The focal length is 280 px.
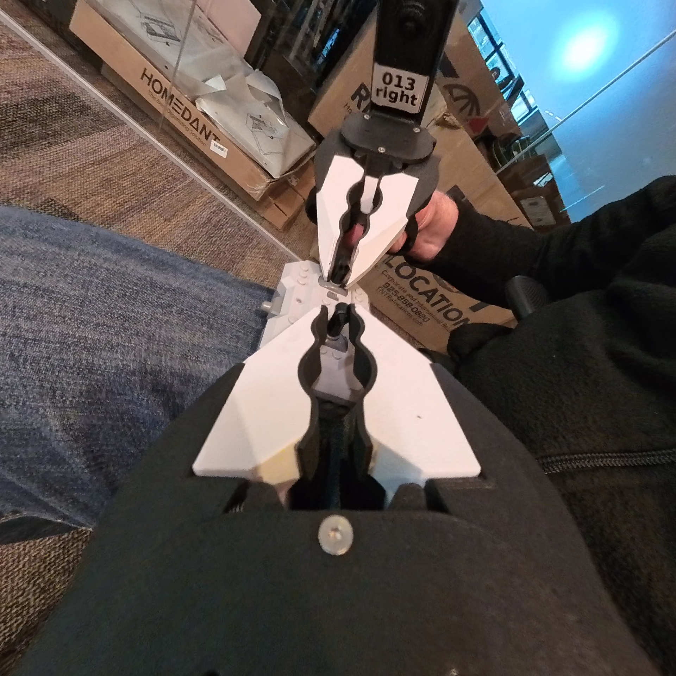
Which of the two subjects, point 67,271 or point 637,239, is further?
point 637,239

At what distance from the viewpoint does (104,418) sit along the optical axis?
0.123 meters

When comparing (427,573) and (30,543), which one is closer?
(427,573)

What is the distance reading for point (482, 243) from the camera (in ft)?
1.103

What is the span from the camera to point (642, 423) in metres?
0.126

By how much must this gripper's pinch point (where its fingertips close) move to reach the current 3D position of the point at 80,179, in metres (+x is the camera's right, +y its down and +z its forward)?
(-0.740, -0.440, 0.663)

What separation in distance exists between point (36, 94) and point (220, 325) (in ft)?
4.222

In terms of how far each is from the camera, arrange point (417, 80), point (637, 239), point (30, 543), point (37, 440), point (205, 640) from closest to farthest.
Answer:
point (205, 640) → point (37, 440) → point (417, 80) → point (637, 239) → point (30, 543)

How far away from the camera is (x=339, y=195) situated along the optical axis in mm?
192

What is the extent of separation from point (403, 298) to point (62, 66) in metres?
1.515

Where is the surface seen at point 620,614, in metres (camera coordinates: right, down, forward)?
(0.102, 0.100, 0.102)

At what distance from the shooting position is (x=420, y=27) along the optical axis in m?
0.170

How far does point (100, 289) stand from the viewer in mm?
127

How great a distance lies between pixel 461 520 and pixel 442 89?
1.890m

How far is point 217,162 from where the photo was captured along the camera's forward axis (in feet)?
3.516

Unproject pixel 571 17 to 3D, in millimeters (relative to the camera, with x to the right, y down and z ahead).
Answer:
(557, -766, 677)

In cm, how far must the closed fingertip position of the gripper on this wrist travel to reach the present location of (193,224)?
107.4

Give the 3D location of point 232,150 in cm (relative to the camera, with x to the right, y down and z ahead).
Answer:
(-38.7, -69.1, 104.4)

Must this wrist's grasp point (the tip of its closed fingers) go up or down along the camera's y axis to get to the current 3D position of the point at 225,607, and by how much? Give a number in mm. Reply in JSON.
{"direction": "down", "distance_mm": 55}

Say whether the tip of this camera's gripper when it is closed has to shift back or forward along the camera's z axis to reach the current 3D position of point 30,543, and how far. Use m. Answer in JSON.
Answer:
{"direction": "forward", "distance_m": 0.343}

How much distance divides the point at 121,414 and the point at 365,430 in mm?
116

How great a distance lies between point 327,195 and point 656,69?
1.107m

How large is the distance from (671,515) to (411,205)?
0.643ft

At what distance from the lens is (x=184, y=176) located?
42.43 inches

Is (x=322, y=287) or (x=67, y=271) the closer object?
(x=67, y=271)

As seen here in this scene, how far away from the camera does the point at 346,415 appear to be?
14.3cm

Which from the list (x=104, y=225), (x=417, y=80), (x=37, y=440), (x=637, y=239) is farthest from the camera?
(x=104, y=225)
